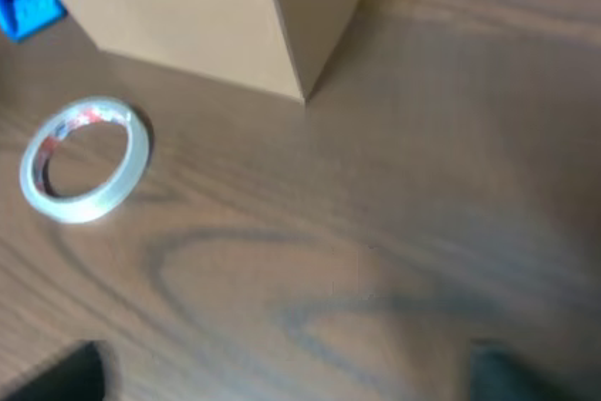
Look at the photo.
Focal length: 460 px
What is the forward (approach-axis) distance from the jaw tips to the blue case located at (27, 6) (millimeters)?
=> 377 mm
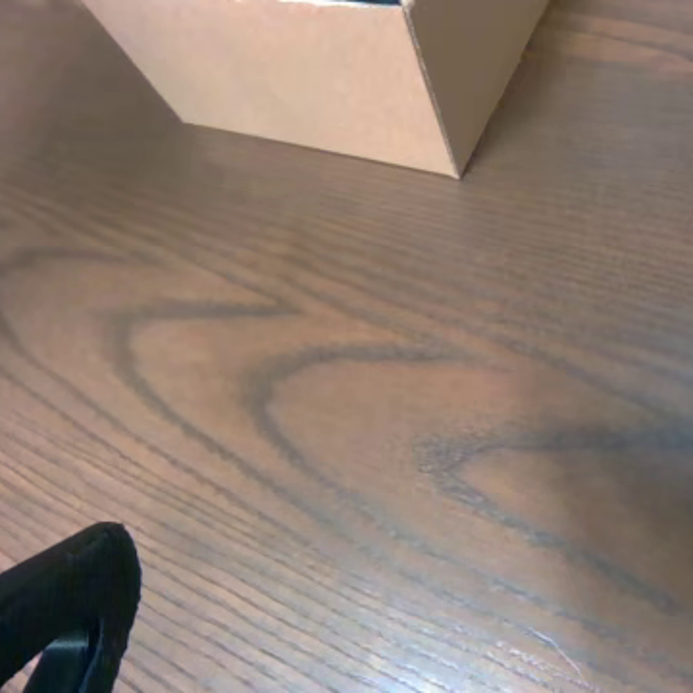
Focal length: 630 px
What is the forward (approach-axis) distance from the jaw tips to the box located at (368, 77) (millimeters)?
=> 226 mm
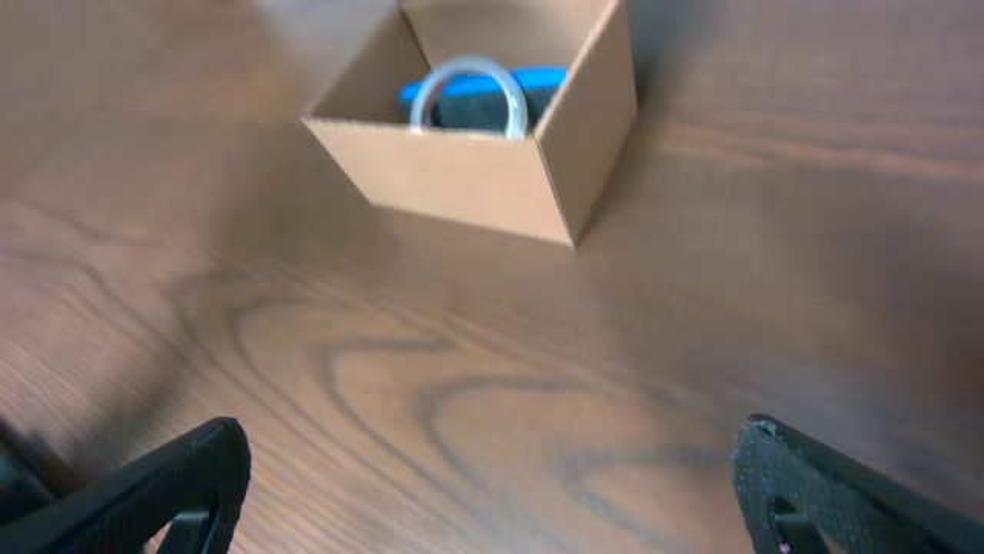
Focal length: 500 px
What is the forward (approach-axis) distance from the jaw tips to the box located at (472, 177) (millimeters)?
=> 248 mm
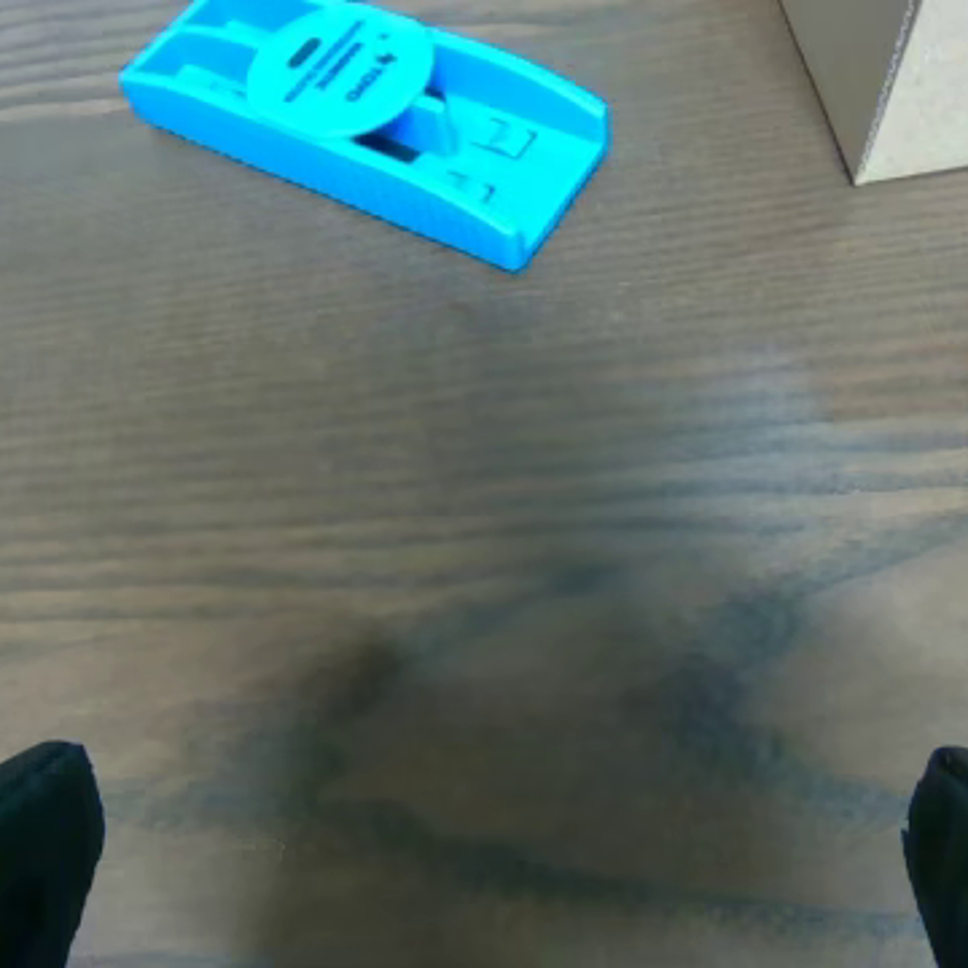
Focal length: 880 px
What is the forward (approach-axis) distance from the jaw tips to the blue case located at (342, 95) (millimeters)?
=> 188 mm
